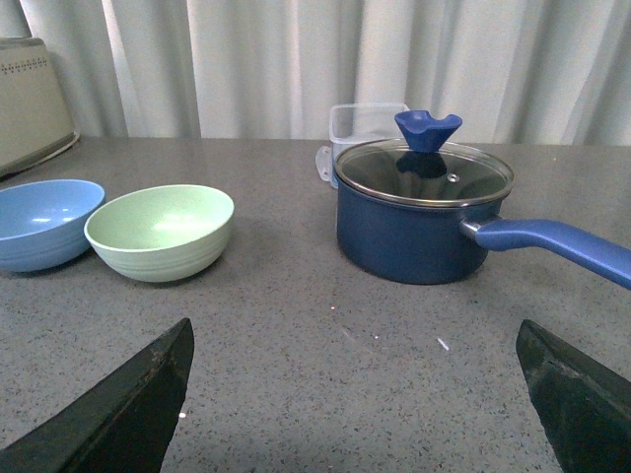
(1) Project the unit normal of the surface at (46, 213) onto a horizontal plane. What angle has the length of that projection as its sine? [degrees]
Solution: 53
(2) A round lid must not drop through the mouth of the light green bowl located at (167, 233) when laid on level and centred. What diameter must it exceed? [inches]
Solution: 5.0
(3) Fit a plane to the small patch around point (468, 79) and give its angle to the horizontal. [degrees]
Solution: 86
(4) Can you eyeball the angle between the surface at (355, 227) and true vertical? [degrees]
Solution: 3
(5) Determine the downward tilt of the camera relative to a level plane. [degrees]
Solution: 30
